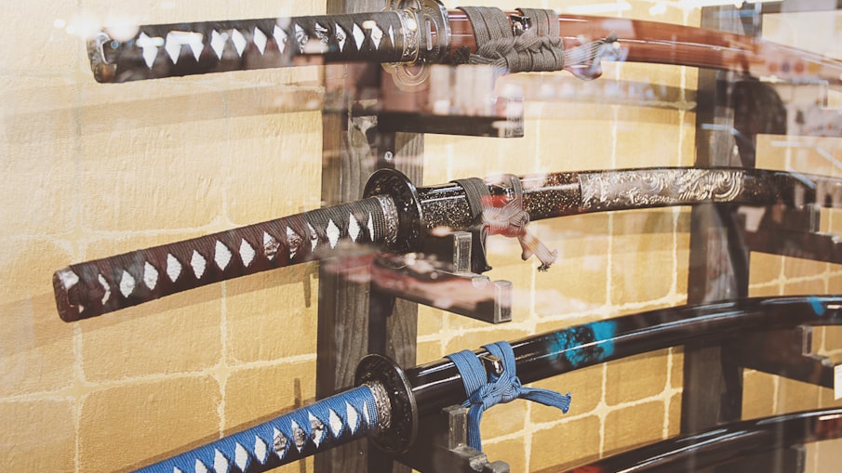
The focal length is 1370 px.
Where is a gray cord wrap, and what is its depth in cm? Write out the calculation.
Pixel: (513, 45)
Edge pixels: (459, 8), (564, 53)
Apparent size = √((564 − 459)² + (53 − 8)²) = 114 px
Actual size ≈ 9.2 cm
Depth = focal length × actual size ÷ apparent size = 1370 × 9.2 ÷ 114 = 110.6 cm
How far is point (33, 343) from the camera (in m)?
0.98
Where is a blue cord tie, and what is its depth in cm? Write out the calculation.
Pixel: (497, 387)
Edge pixels: (446, 357), (569, 402)
Apparent size = √((569 − 446)² + (402 − 357)²) = 131 px
Actual size ≈ 10.6 cm
Depth = focal length × actual size ÷ apparent size = 1370 × 10.6 ÷ 131 = 110.9 cm
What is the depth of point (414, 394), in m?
1.04
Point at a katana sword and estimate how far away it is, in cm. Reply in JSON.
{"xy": [431, 213], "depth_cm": 105.7}
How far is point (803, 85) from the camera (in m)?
1.43
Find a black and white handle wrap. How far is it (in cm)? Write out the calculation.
Pixel: (220, 256)
Edge pixels: (55, 295), (395, 215)
Apparent size = √((395 − 55)² + (295 − 215)²) = 349 px
Actual size ≈ 24.2 cm
Depth = focal length × actual size ÷ apparent size = 1370 × 24.2 ÷ 349 = 95.0 cm
